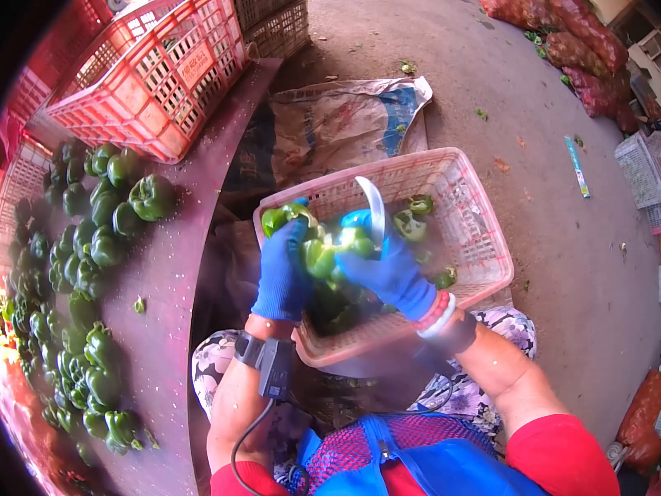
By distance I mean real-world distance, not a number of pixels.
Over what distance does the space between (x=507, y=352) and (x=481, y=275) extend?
1.326 ft

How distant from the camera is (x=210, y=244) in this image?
686 mm

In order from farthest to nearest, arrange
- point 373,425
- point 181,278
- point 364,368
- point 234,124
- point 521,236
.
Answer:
point 521,236 > point 364,368 > point 234,124 > point 181,278 > point 373,425

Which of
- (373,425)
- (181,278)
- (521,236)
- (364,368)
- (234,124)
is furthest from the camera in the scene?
(521,236)

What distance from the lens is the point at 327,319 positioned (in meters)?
0.708

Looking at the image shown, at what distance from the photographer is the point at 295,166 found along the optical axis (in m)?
0.806

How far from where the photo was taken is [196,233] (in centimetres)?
42.7

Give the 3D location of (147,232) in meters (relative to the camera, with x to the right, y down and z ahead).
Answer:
(-0.387, -0.038, 0.433)

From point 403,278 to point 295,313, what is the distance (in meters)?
0.137

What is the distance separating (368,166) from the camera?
1.700ft

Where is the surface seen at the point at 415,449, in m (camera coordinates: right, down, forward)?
(0.076, 0.193, 0.177)

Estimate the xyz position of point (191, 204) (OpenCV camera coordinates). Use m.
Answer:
(-0.274, -0.087, 0.440)

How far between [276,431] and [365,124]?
3.021ft

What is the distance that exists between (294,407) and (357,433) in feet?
0.425

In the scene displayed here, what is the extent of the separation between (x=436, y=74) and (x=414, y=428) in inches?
52.10

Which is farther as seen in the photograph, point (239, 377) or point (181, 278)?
point (181, 278)

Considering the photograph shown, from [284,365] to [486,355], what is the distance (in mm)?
244

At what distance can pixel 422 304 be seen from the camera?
0.939 feet

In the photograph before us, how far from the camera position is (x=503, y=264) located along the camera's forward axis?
0.493 meters

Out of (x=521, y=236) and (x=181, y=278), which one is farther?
(x=521, y=236)

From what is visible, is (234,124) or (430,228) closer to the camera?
(234,124)

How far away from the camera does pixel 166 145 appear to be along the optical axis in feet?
1.295

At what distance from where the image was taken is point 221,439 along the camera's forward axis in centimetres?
21.7
